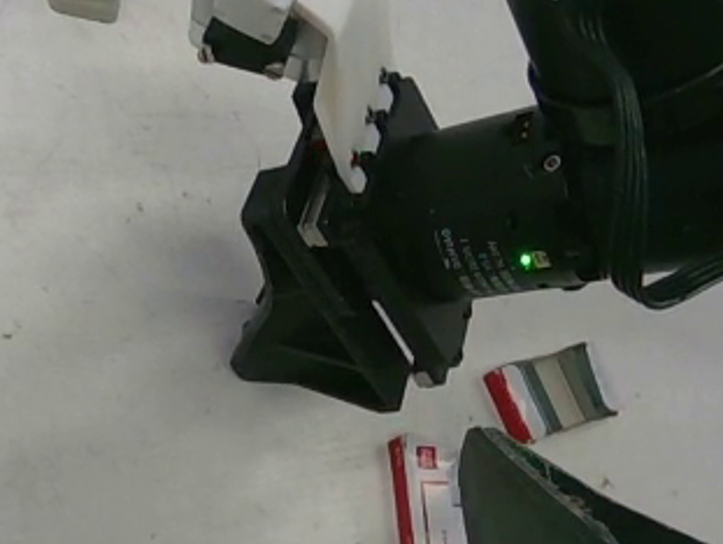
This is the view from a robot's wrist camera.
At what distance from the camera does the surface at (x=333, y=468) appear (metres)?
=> It's about 0.38 m away.
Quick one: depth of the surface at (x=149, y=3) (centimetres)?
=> 44 cm.
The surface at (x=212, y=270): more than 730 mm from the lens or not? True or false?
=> false
